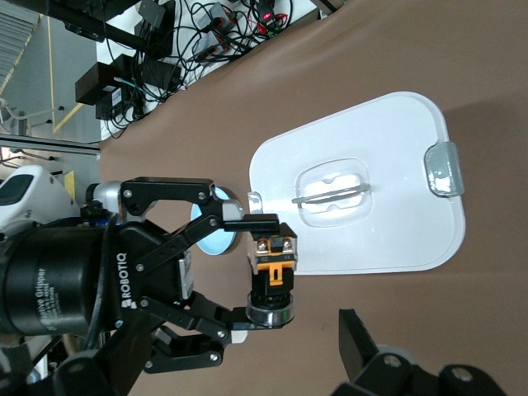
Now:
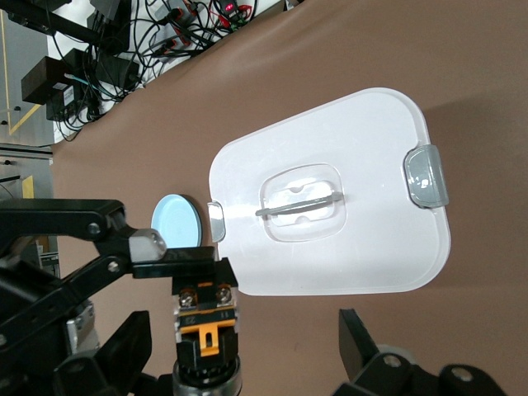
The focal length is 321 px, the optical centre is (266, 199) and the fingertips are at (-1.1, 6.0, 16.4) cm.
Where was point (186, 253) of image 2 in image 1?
[259, 216]
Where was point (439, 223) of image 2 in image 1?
[455, 211]
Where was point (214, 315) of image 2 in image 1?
[280, 257]
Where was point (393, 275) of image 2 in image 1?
[412, 256]
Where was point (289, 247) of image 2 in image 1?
[320, 232]
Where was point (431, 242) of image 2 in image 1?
[448, 227]
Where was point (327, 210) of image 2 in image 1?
[355, 199]
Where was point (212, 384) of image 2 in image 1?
[275, 307]
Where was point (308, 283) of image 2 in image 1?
[336, 263]
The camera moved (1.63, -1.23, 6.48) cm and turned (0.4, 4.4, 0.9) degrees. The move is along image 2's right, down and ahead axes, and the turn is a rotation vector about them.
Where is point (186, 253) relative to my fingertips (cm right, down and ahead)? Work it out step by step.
In image 1: (259, 216)
Lens distortion: small
Without the rotation = (259, 216) rotated by (-0.4, -4.4, -0.9) degrees = (235, 219)
Parallax in x = 235 − 186 = 49 px
Pixels from centre = 235 − 266 = -31 px
Depth = (focal length × move right − pixels from centre × move ahead) / parallax = (321 × 1.63 − (-31) × 6.48) / 49 = (523.23 − (-200.88)) / 49 = 724.11 / 49 = 14.8 cm
Right of the camera = (x − centre x) × depth / focal length = (186 − 266) × 14.8 / 321 = -3.7 cm
Down from the camera = (y − centre y) × depth / focal length = (253 − 199) × 14.8 / 321 = 2.5 cm
From the fingertips = (right, down, depth) − fingertips = (-3.7, 2.5, 14.8) − (-1.1, 6.0, 16.4) = (-2.6, -3.5, -1.6) cm
Between the fingers? no
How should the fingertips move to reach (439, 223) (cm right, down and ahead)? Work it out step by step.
In image 1: (455, 211)
Lens distortion: small, but the parallax is too slight for a reliable depth
Estimated depth ≈ 32.4 cm
Right of the camera ≈ 17.7 cm
Down from the camera ≈ 2.5 cm
From the fingertips = (right, down, depth) − fingertips = (17.7, 2.5, 32.4) − (-1.1, 6.0, 16.4) = (18.8, -3.5, 16.0) cm
Between the fingers? no
